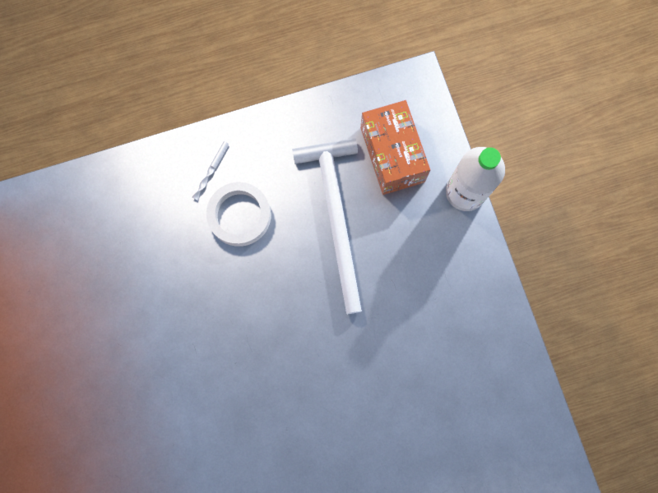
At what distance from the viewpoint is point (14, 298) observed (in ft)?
3.663

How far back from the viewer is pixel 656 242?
5.818 ft

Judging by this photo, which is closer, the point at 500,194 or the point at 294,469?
the point at 294,469

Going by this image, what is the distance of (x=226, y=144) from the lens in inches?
45.44

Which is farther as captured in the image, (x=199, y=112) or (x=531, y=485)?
(x=199, y=112)

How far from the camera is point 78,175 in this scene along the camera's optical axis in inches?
45.53

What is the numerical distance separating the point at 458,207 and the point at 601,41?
1.064m

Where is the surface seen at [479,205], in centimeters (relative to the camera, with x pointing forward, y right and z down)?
(112.5, 25.3, -6.8)

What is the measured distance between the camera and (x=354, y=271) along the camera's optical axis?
3.625 ft

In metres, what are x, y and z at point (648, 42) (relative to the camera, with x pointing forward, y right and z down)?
(1.883, 0.898, -0.574)

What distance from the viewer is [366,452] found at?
106.5 centimetres

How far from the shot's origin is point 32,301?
1.115 m

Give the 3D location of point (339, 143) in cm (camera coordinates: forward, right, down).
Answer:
(113.7, 1.7, -17.5)

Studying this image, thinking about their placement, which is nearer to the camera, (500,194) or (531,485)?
(531,485)

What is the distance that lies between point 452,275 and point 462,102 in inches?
34.48

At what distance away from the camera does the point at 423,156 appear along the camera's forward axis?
3.557 feet

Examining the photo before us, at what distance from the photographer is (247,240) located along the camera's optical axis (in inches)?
43.61

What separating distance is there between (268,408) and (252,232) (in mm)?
289

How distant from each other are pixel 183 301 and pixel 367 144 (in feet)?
1.336

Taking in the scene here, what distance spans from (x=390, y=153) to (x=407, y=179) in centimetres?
5.1

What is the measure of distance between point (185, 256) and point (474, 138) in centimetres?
100.1
